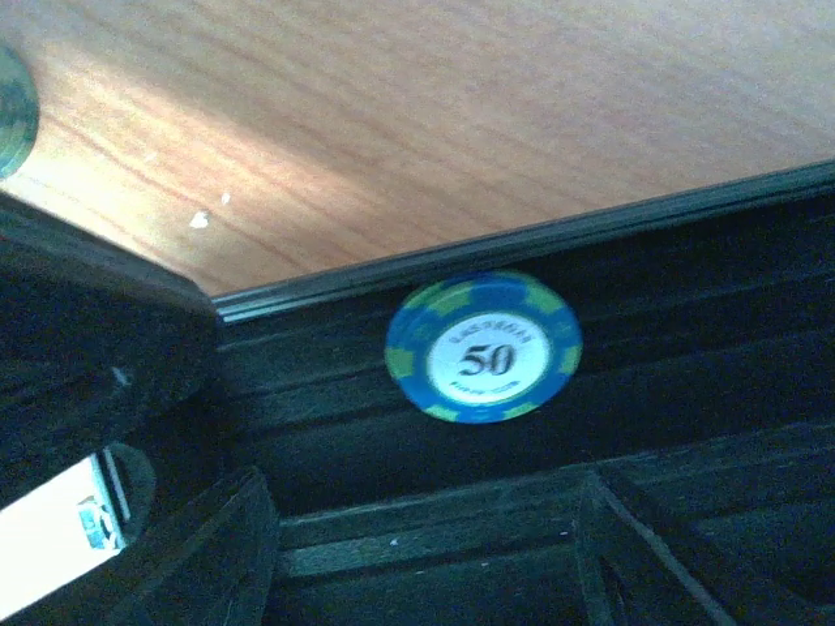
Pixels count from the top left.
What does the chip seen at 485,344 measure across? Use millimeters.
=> 41
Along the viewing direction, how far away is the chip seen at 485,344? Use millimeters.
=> 108
